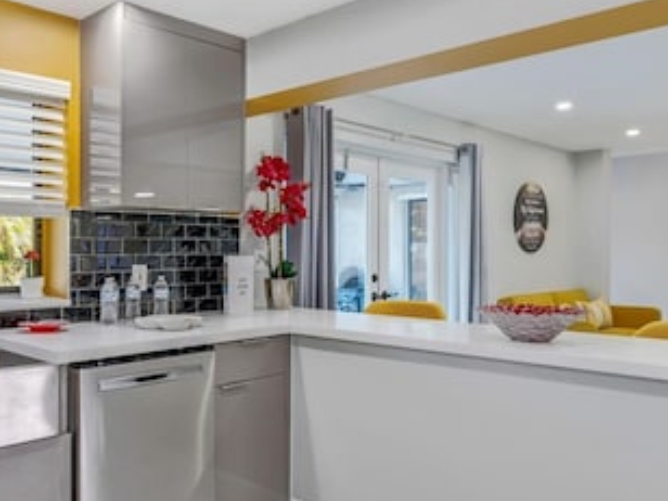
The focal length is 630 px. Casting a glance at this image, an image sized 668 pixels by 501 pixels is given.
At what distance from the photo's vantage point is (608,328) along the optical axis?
21.5 ft

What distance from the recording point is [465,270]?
593 cm

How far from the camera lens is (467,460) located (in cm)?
241

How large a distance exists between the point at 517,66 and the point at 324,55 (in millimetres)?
1830

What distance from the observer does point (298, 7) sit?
9.30ft

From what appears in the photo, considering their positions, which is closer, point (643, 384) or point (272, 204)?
point (643, 384)

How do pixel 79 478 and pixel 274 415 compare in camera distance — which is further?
pixel 274 415

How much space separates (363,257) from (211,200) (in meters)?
2.10

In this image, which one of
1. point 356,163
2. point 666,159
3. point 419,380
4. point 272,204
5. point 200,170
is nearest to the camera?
point 419,380

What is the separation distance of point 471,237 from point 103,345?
4.37 metres

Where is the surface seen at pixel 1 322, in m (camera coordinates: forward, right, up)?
(2.47, -1.42, -0.31)

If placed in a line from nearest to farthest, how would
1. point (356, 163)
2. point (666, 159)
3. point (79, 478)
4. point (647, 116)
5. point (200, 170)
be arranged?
point (79, 478)
point (200, 170)
point (356, 163)
point (647, 116)
point (666, 159)

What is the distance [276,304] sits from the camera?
360 centimetres

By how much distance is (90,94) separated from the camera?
2.75 metres

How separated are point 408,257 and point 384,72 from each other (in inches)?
116

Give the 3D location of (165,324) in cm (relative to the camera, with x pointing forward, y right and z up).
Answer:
(261, -73, -32)

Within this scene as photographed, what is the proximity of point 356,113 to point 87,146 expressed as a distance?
2396 mm

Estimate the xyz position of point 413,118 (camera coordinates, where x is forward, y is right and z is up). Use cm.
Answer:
(536, 60, 108)

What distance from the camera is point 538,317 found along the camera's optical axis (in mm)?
2356

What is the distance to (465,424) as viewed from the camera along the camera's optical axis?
7.92 feet

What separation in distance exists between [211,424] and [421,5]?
1908 mm

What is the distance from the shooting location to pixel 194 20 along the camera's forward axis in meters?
2.94

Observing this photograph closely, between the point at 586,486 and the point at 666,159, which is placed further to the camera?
the point at 666,159
